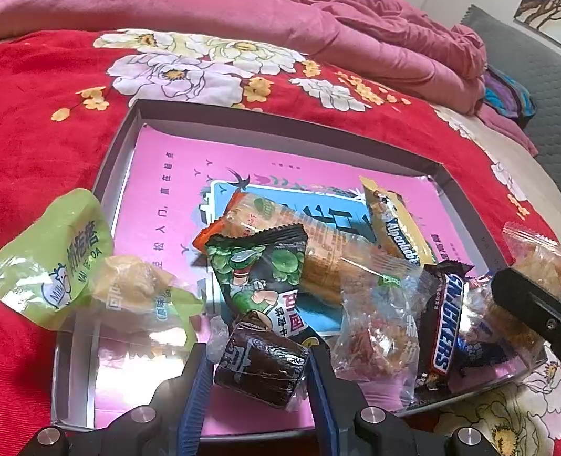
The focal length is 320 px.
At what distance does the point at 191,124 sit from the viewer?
0.243 meters

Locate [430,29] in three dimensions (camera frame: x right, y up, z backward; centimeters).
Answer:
(44.8, 60.7, -76.1)

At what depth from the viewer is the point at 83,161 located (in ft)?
0.629

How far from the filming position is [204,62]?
335 mm

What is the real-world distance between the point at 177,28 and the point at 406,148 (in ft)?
1.306

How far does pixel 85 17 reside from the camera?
381mm

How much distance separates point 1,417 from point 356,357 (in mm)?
155

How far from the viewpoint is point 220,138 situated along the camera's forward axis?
0.252 metres

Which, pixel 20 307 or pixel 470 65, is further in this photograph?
pixel 470 65

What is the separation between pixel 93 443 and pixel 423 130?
48.6 centimetres

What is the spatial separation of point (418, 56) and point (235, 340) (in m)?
0.832

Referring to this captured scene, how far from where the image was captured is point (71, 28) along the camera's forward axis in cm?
38.3

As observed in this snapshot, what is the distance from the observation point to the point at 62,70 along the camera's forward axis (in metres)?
0.275

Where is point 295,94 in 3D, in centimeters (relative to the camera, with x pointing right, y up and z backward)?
(1.8, 14.8, -33.6)

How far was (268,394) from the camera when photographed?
103mm

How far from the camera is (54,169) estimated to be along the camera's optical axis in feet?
0.580

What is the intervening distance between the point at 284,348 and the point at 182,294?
0.179 feet

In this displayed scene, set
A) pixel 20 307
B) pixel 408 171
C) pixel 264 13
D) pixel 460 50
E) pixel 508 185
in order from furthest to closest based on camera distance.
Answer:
1. pixel 460 50
2. pixel 264 13
3. pixel 508 185
4. pixel 408 171
5. pixel 20 307

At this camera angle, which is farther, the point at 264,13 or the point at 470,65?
the point at 470,65

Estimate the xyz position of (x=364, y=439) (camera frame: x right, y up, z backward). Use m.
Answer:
(0.022, -0.052, -0.067)

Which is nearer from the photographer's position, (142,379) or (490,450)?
(490,450)

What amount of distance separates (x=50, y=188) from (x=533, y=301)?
0.266 m

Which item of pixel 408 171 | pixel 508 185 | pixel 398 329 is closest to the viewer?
pixel 398 329
